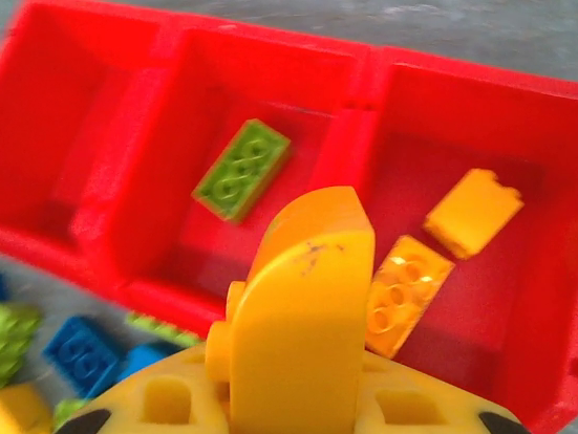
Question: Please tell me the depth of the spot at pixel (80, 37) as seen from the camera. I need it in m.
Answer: About 0.292 m

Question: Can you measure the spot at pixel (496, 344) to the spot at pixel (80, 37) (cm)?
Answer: About 34.3 cm

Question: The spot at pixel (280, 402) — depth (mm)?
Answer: About 59 mm

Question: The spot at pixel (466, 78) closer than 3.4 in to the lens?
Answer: No

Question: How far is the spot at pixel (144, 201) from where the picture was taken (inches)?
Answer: About 9.8 in

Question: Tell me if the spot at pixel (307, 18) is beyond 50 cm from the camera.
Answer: No

